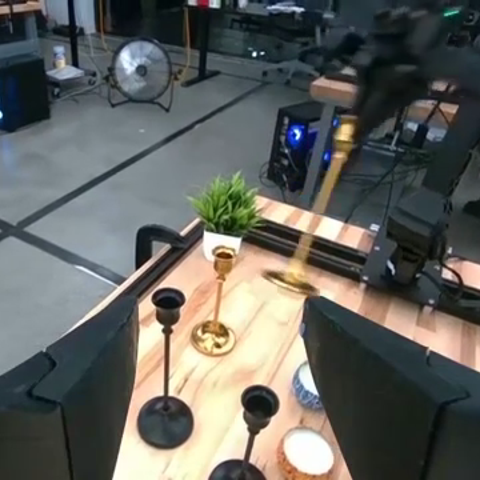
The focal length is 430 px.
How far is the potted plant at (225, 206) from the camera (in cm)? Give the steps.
Physical size ~ 13.9 cm
Endpoints: (218, 177), (238, 250)
Apparent size = sqrt((238 - 218)**2 + (250 - 177)**2) = 76 px
Distance from the camera = focal length * physical size / apparent size = 430 * 13.9 / 76 = 78.6 cm
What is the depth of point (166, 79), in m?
4.458
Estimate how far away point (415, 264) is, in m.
0.730
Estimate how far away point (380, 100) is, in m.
0.453
